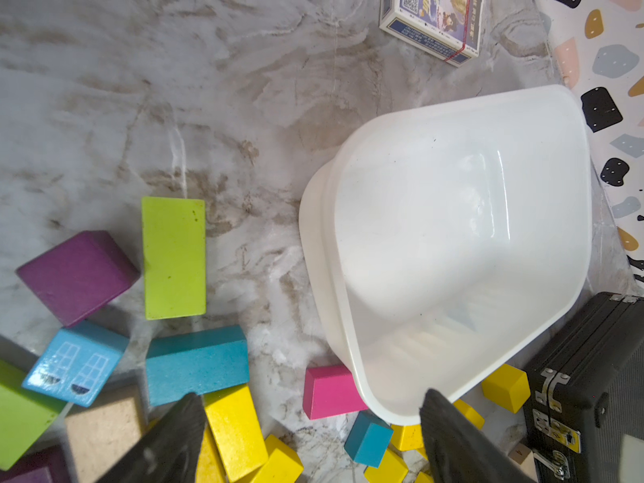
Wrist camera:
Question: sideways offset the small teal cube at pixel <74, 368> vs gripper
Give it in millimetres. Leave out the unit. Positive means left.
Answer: +110

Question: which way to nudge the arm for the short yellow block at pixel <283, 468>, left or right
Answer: left

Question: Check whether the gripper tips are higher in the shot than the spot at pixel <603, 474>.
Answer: Yes.

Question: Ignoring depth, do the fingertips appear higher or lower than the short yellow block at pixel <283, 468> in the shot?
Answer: Higher.

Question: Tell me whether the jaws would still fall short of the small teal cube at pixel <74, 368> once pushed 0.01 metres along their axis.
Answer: Yes.

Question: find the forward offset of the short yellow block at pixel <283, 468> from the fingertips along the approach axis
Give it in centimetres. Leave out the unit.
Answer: 3.7

